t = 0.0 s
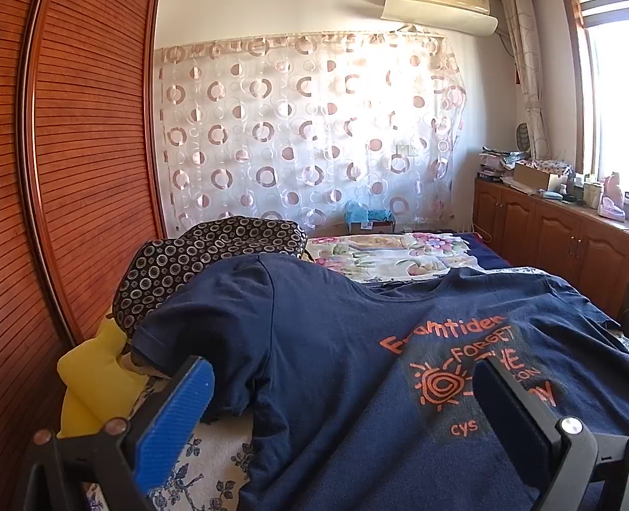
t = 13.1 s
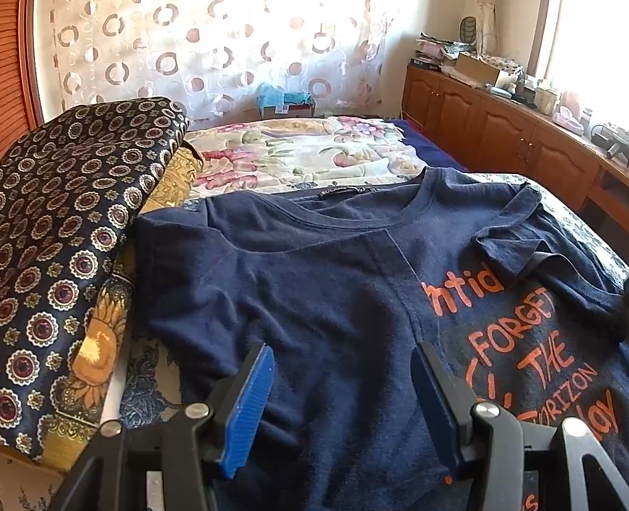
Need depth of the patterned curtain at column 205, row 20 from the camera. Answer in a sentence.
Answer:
The patterned curtain at column 205, row 20 appears at a camera distance of 1.332m.
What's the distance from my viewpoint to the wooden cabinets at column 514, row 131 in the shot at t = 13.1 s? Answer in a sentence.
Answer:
The z-distance from the camera to the wooden cabinets at column 514, row 131 in the shot at t = 13.1 s is 1.209m.
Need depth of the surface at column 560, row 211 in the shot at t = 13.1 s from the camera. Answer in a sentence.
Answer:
Seen from the camera, the surface at column 560, row 211 in the shot at t = 13.1 s lies at a depth of 0.335m.
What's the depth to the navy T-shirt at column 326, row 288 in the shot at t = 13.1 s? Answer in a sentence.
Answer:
The navy T-shirt at column 326, row 288 in the shot at t = 13.1 s is at a depth of 0.213m.
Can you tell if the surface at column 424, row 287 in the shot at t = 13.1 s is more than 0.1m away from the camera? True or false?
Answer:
True.
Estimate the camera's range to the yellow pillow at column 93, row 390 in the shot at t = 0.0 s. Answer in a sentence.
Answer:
The yellow pillow at column 93, row 390 in the shot at t = 0.0 s has a depth from the camera of 0.357m.
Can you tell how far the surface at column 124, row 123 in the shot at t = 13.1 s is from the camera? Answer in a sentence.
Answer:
The surface at column 124, row 123 in the shot at t = 13.1 s is at a depth of 0.217m.
